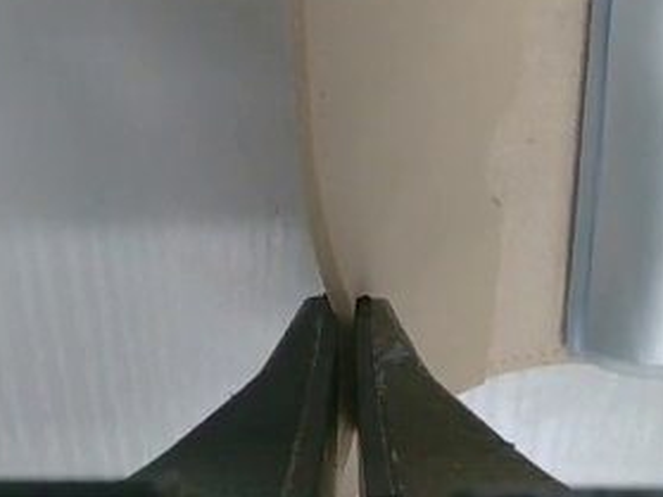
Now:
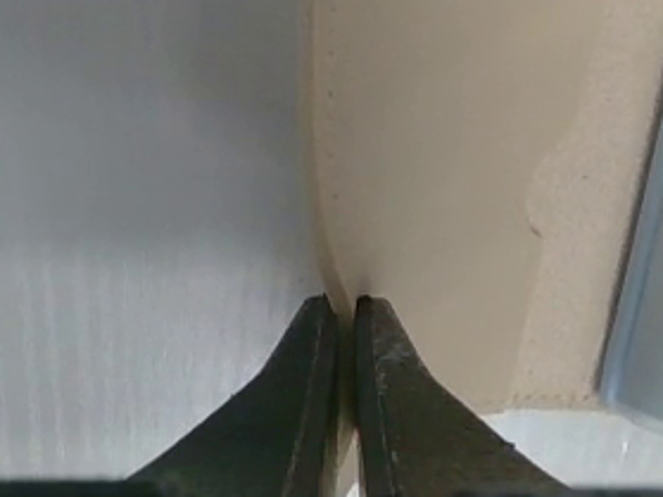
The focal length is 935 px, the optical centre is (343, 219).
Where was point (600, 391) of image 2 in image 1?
[566, 342]
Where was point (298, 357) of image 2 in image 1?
on the gripper
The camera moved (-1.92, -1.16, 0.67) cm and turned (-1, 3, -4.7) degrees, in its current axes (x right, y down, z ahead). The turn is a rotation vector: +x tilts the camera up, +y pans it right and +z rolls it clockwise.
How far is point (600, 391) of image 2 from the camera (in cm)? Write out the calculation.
Same point in image 1: (566, 342)
Lens distortion: small
Corrected for the turn = (566, 342) rotated by (1, -3, 4.7) degrees = (504, 340)
Shift in x = 504 - 600 = -96 px
Pixels from centre = 504 - 343 = 161 px
Depth = (focal length · move right - pixels from centre · move ahead) / shift = (935 · (-1.92) - 161 · 0.67) / (-96) = (-1795.2 - 107.87) / (-96) = -1903.07 / (-96) = 19.8 cm
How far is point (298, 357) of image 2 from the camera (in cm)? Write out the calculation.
Same point in image 1: it moves with the camera, so can't triangulate
Depth ≈ 11.4 cm
